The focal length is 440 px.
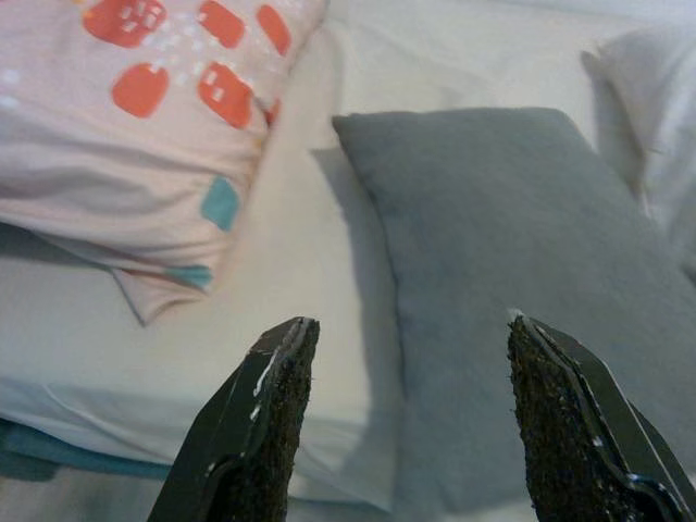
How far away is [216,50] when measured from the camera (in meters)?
0.469

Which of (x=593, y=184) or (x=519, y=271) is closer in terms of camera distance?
(x=519, y=271)

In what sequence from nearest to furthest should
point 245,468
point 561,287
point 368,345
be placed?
point 245,468
point 561,287
point 368,345

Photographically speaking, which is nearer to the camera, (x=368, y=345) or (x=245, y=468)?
(x=245, y=468)

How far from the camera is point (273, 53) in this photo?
1.788ft

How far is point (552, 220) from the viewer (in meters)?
0.349

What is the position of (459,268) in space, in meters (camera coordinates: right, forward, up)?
(0.082, 0.340, -0.003)

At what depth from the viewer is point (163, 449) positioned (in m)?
0.429

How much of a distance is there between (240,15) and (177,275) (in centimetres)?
31.7

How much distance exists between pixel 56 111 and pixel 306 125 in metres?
0.290

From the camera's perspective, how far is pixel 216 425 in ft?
0.240

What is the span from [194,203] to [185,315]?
107mm

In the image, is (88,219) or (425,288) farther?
(88,219)

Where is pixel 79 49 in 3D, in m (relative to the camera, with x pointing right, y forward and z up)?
(-0.243, 0.390, 0.191)

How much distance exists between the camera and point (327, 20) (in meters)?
0.754

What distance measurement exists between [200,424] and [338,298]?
0.359 meters

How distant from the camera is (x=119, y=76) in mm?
397

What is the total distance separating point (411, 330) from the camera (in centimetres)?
34.0

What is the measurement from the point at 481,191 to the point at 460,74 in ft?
1.284

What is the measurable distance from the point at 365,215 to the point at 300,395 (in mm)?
402

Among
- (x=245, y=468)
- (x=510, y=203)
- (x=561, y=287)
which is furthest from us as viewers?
(x=510, y=203)

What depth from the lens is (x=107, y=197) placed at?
390 mm

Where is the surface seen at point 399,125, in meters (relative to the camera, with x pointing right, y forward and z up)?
(0.048, 0.447, 0.140)
